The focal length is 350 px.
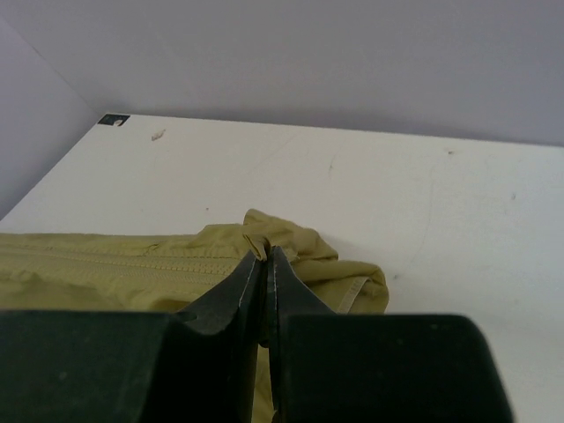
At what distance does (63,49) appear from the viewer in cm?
66.4

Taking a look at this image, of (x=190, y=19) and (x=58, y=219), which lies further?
(x=58, y=219)

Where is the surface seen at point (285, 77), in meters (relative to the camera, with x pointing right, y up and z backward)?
(0.004, 0.175, -0.434)

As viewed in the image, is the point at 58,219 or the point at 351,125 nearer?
the point at 351,125

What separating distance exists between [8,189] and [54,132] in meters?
0.16

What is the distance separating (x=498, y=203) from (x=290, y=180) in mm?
228

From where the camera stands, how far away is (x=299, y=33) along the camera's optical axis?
36.8 centimetres

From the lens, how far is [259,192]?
1.468 ft

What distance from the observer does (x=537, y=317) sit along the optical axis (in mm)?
253

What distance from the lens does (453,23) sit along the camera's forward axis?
11.08 inches

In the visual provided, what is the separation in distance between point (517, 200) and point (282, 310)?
31.7 cm

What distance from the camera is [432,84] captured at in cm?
33.7

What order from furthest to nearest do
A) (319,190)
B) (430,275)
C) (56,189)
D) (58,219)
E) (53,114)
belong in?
(53,114) → (56,189) → (58,219) → (319,190) → (430,275)

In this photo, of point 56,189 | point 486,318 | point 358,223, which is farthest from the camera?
point 56,189

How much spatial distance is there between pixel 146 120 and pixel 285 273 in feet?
2.27

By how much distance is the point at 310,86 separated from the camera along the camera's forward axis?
425mm

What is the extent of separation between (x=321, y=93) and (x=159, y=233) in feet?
0.93

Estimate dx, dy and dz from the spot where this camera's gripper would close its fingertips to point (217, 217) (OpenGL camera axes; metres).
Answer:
(-0.078, 0.016, -0.300)

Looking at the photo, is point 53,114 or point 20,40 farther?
point 53,114

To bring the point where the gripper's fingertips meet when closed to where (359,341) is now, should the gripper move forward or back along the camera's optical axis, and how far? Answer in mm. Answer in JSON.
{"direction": "back", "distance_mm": 116}

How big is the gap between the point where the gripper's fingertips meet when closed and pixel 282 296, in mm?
57

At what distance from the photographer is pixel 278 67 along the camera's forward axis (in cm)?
42.3

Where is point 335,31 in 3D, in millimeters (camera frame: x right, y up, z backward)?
(53, 186, -343)

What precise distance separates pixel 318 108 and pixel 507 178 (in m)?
0.23

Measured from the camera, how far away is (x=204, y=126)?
60.0 cm

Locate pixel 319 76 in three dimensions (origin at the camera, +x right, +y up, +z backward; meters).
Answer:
(0.044, 0.164, -0.403)

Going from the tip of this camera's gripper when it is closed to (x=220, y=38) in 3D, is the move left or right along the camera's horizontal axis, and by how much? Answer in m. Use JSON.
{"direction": "left", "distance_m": 0.071}
